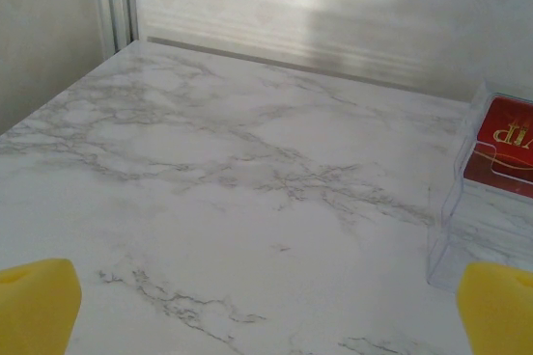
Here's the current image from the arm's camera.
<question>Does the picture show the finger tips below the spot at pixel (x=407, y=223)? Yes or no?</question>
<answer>Yes.</answer>
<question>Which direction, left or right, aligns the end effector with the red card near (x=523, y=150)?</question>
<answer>Looks like right.</answer>
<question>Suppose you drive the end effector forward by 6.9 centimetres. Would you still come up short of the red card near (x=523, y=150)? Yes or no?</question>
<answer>Yes</answer>
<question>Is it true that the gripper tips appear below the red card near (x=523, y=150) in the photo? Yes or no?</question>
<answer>Yes.</answer>
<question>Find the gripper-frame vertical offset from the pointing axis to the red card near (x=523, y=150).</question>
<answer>Move the gripper 3.4 centimetres down.</answer>
